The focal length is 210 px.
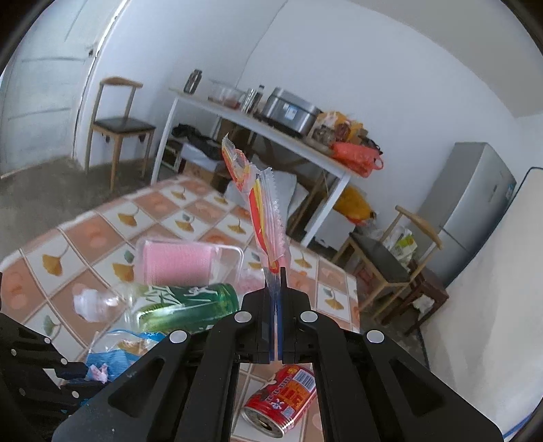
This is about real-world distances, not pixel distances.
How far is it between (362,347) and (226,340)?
4.8cm

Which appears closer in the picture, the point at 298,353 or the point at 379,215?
the point at 298,353

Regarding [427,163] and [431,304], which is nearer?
[431,304]

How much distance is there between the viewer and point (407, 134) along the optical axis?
5.344ft

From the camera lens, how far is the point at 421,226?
3.453 ft

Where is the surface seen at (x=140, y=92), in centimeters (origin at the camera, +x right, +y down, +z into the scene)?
(-105.8, -103.1, 122.0)

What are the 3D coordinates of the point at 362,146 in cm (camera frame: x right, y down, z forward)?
(48.6, -39.9, 101.0)

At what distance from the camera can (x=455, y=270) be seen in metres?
1.26

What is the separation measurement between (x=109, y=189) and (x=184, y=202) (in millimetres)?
1056

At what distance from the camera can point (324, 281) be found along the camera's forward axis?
48.4 cm

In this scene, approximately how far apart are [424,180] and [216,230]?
2.09 meters

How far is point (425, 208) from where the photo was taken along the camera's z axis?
165.4cm

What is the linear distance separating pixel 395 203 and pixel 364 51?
1644 mm

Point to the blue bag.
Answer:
(111,358)

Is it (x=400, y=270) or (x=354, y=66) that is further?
(x=354, y=66)

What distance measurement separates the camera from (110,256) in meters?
0.26

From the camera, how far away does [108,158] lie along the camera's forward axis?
128.9 cm

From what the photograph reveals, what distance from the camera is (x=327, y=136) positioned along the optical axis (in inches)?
39.95
